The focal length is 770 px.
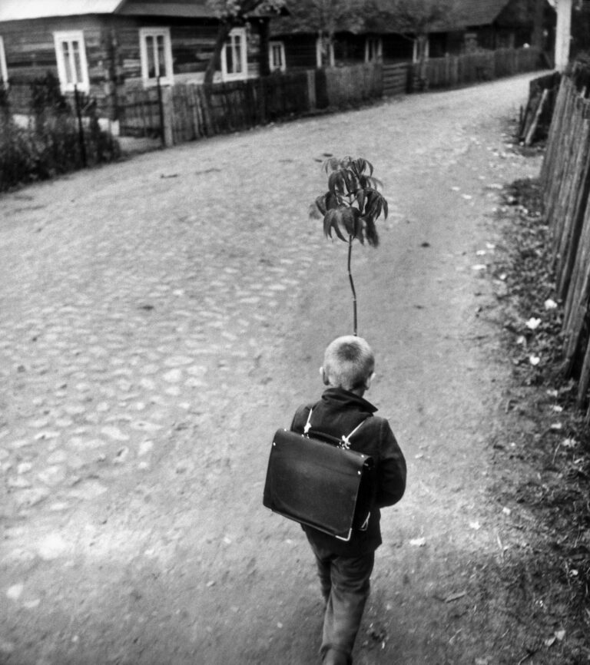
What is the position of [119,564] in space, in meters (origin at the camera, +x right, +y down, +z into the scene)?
(-0.90, 1.19, 3.98)

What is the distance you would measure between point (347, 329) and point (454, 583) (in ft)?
10.7

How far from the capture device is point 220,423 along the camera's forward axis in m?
5.32

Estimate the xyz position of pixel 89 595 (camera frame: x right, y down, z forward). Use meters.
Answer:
(-0.99, 1.27, 3.74)

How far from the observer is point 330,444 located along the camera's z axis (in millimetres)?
3066

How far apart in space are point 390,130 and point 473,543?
541 inches

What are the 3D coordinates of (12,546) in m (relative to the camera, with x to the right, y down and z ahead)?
(-1.50, 1.14, 4.12)

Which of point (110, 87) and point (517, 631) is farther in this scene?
point (110, 87)

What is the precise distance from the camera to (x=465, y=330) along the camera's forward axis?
6.73 meters

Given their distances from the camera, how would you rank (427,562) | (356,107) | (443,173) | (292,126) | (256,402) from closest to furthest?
(427,562)
(256,402)
(443,173)
(292,126)
(356,107)

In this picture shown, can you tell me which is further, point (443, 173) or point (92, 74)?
point (92, 74)

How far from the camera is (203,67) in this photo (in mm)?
22859

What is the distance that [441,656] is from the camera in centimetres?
339

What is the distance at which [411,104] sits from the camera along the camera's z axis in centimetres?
2238

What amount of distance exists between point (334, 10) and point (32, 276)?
2236 cm

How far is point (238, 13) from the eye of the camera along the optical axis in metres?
19.7

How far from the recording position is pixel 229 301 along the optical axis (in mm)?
7441

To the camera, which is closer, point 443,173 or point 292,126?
point 443,173

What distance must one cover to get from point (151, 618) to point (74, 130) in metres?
13.0

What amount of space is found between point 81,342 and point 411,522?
349 cm

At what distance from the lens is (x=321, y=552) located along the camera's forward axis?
3.27 meters

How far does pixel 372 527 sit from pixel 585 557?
140 cm

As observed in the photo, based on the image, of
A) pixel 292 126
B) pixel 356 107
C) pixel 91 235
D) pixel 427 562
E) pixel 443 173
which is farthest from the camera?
pixel 356 107
